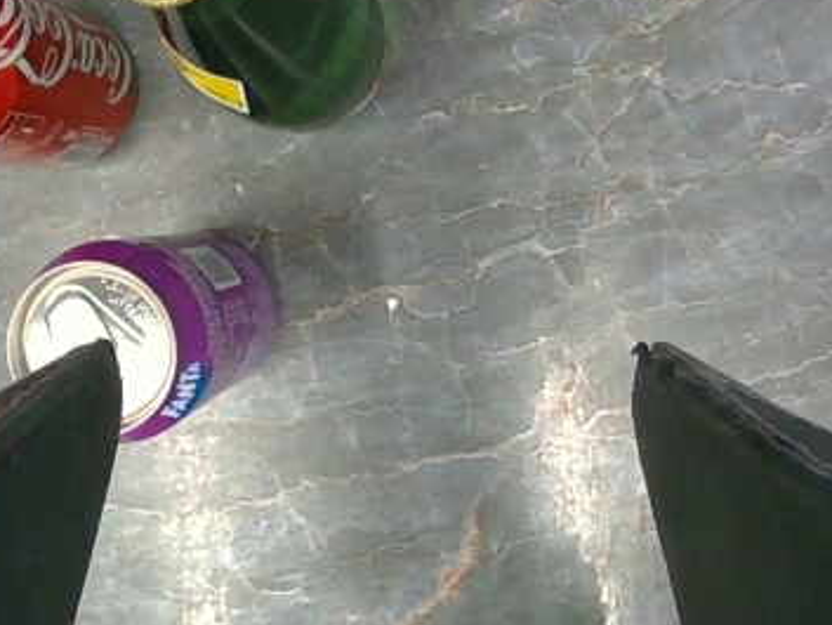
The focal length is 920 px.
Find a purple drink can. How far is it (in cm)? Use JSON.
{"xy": [187, 307], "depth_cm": 28.0}
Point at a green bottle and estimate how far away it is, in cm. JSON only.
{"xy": [267, 12], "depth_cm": 24.0}
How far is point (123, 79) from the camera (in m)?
0.368
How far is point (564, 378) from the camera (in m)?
0.373
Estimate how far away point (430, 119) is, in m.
0.373
